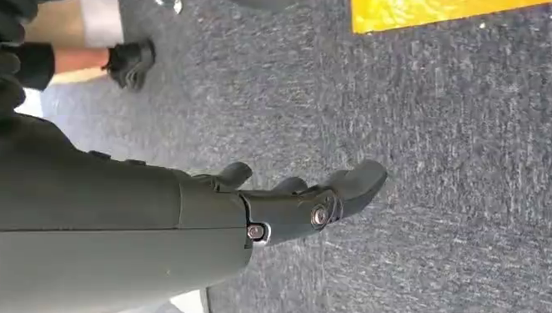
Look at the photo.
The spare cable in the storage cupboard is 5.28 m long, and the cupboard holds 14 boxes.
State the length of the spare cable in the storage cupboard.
The spare cable is 5.28 m long.
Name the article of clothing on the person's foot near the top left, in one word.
Shoe
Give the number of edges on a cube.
Twelve edges
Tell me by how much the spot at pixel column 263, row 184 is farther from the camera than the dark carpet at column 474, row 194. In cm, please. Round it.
~39cm
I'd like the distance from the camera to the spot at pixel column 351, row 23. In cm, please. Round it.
~66cm
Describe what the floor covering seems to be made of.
It seems to be made of woven or looped textile fibres.
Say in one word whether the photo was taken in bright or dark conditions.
Bright
